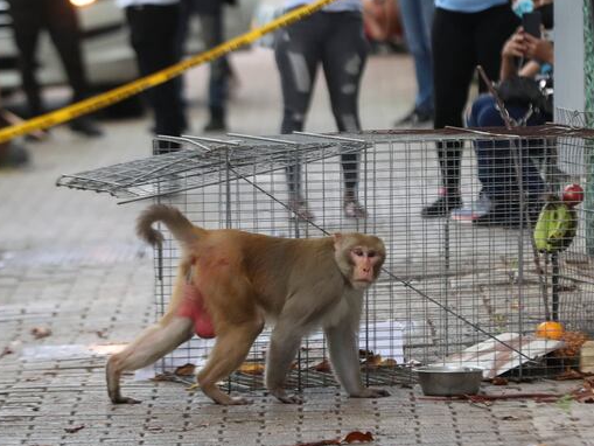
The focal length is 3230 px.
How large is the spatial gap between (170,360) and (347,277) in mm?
2079

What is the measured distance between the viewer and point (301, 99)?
1925 cm

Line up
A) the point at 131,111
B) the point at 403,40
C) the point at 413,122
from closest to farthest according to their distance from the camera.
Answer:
the point at 413,122
the point at 131,111
the point at 403,40

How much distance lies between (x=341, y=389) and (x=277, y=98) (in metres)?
22.3

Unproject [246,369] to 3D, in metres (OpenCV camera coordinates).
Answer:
(-0.22, 0.64, 14.12)

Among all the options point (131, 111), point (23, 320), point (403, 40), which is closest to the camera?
point (23, 320)

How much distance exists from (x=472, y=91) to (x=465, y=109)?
37.4 feet

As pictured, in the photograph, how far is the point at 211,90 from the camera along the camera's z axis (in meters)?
29.3

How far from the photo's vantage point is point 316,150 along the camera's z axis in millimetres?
13141

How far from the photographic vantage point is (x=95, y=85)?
32678 millimetres

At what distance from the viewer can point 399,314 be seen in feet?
48.9

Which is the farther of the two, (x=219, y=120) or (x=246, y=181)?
(x=219, y=120)

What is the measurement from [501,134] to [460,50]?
600 centimetres

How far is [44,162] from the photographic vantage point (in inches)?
1124

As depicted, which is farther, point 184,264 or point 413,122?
point 413,122

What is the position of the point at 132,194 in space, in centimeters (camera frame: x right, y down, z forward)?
(-65, -11, 1272)

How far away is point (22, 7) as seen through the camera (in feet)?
94.7

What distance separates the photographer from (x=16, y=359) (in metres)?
15.3

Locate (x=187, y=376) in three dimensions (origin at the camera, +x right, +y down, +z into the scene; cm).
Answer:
(-48, 67, 1420)

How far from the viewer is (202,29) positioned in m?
29.3

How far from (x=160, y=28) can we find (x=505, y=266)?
10959mm

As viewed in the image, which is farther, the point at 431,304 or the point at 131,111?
the point at 131,111

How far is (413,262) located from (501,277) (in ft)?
2.06
